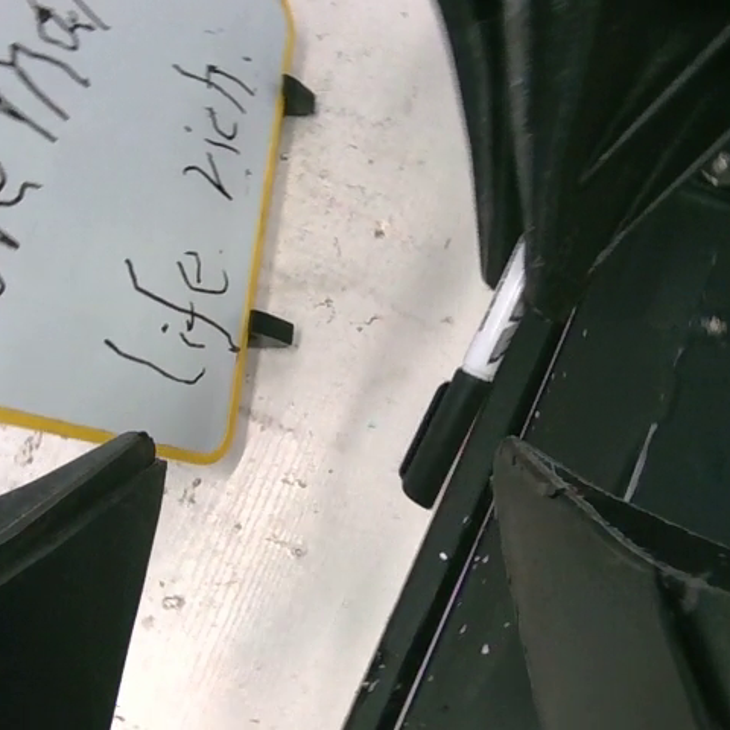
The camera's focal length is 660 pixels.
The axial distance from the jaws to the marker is 3.0 cm.
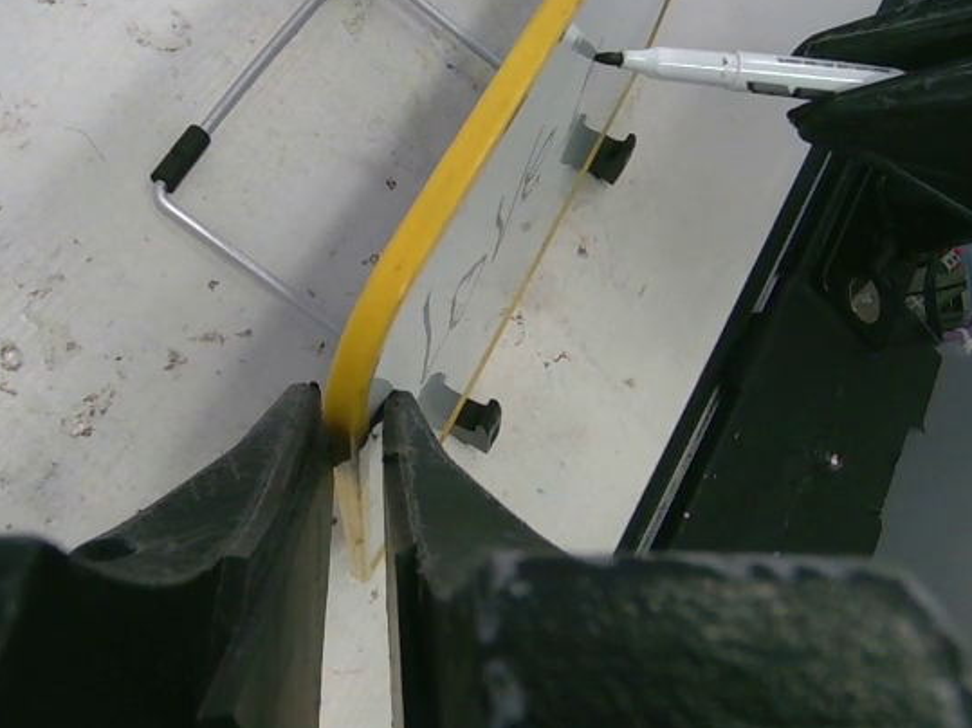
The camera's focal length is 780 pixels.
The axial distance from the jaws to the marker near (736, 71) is 9.3 cm.
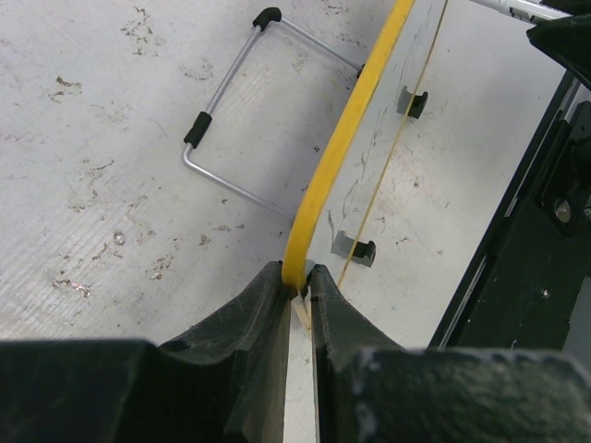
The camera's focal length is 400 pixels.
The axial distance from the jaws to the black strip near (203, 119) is 16.6 cm.
